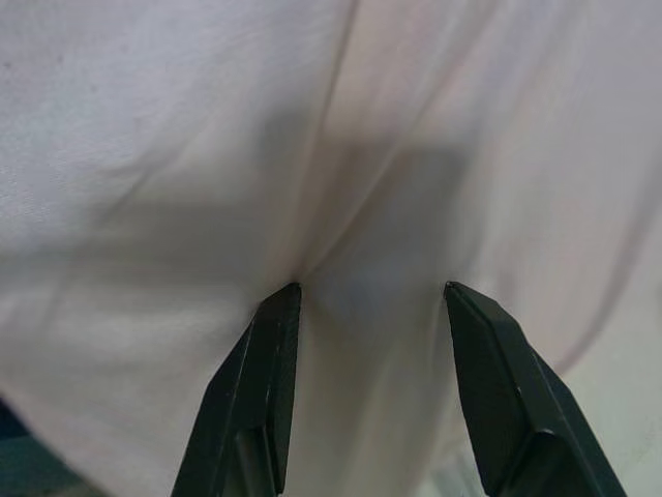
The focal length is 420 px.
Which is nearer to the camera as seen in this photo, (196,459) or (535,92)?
(196,459)

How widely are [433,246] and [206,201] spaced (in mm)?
55

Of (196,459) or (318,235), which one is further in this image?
(318,235)

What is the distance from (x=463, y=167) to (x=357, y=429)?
0.254 feet

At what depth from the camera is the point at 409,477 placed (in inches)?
4.90

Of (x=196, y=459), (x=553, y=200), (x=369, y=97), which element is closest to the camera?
(x=196, y=459)

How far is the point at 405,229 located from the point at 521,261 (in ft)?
0.13

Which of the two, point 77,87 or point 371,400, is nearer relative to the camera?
point 77,87

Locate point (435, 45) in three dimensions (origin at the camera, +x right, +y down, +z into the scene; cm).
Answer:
(2.2, -4.1, 8.6)

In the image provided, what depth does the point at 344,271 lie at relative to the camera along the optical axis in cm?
10.3

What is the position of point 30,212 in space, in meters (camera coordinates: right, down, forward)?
(-0.059, -0.006, 0.080)

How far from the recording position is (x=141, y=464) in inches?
4.29

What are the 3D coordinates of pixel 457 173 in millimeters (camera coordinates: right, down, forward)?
(30, -16, 98)

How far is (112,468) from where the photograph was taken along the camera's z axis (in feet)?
0.36

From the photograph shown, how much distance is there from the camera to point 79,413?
100mm

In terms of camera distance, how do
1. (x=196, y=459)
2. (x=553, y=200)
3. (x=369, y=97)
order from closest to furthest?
1. (x=196, y=459)
2. (x=369, y=97)
3. (x=553, y=200)

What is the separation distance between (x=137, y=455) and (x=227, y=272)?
0.193 feet

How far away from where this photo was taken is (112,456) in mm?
108

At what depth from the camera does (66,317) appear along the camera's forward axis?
8.9cm

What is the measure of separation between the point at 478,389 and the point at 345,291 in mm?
38

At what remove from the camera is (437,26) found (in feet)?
0.28

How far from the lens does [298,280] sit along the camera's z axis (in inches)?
3.98
